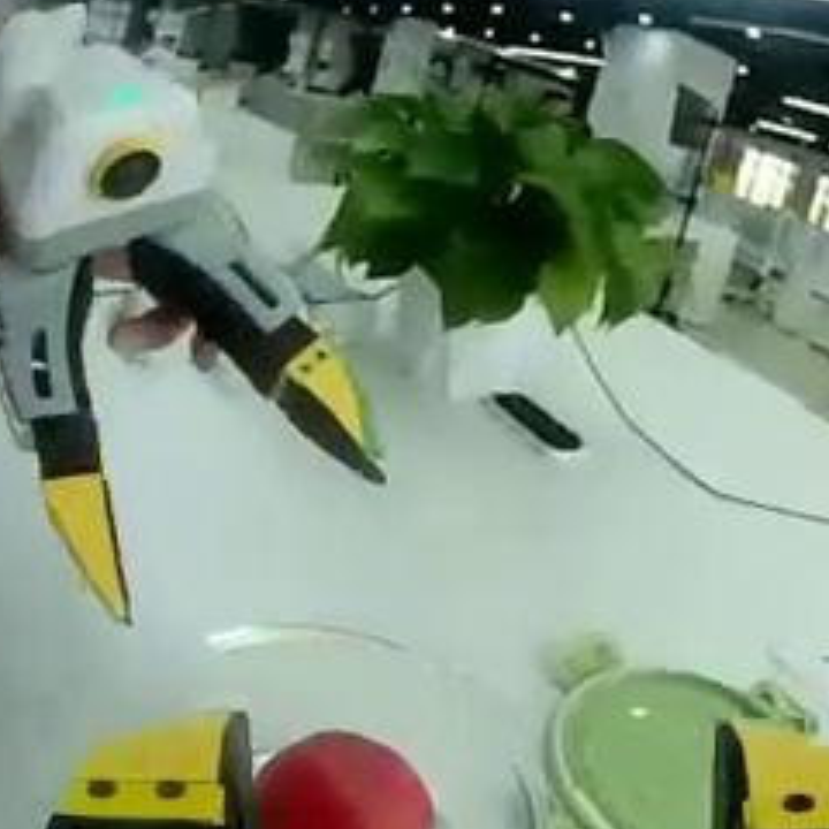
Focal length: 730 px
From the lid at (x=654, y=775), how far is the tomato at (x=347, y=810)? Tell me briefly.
About 18.9 cm apart.

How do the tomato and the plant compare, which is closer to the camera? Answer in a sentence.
The tomato is in front.

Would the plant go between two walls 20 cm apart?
No.

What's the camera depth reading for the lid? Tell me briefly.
Close to 35.2 cm.

